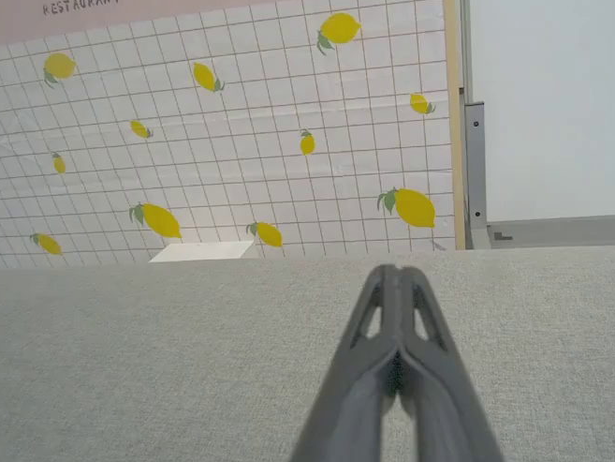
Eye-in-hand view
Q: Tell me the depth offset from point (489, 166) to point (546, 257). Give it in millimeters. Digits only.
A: -606
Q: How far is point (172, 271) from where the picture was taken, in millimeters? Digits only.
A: 505
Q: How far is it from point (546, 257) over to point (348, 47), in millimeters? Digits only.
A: 577
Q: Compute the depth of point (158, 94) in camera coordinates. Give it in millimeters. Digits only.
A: 971
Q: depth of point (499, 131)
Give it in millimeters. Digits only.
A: 955
